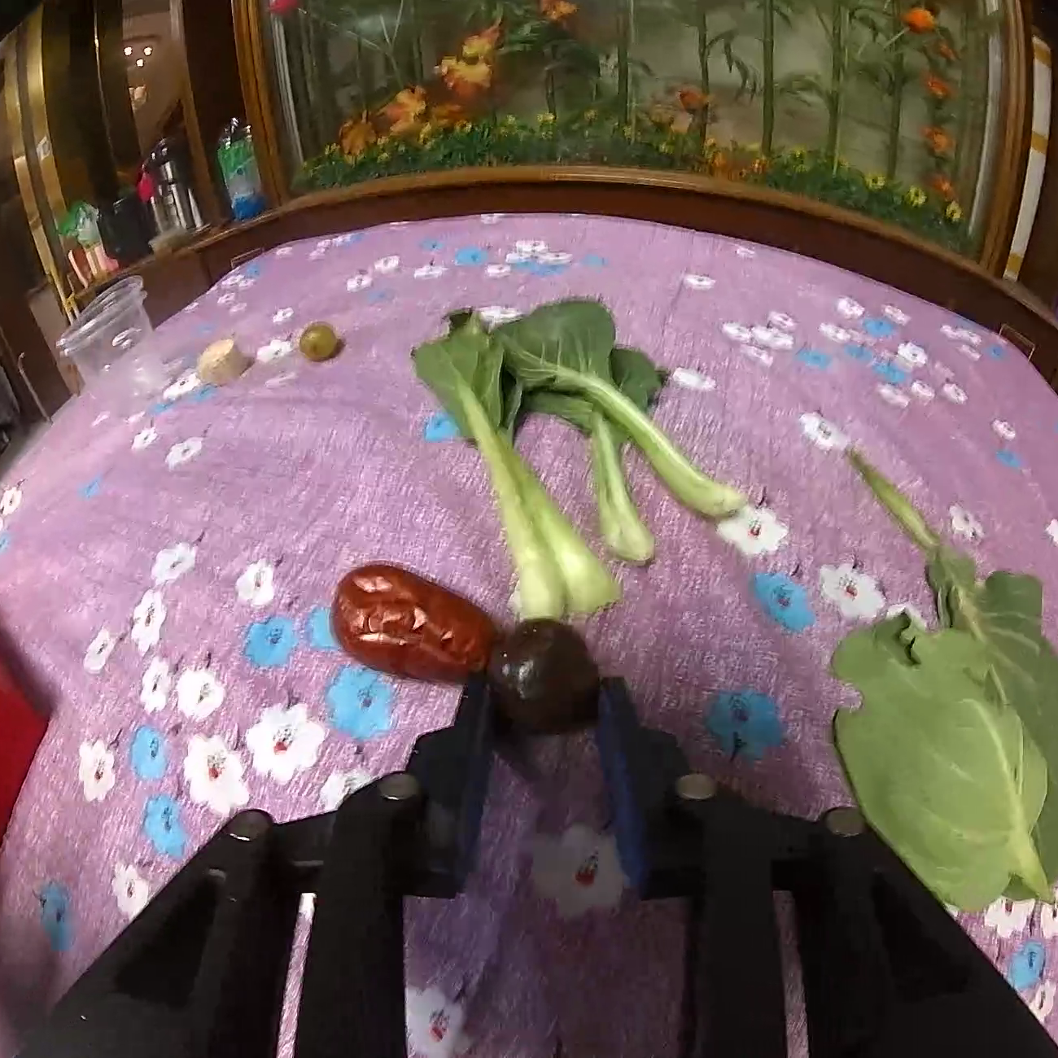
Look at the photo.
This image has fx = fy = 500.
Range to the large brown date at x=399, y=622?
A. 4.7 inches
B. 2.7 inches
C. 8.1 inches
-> A
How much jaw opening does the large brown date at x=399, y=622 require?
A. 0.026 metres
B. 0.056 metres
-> A
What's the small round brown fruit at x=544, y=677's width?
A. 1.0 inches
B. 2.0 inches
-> A
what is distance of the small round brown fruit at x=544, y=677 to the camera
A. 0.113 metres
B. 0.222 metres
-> A
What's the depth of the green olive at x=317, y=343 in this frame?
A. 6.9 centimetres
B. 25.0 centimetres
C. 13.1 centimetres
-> B
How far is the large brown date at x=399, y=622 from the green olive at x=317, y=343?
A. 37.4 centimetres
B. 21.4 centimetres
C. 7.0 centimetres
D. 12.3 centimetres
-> B
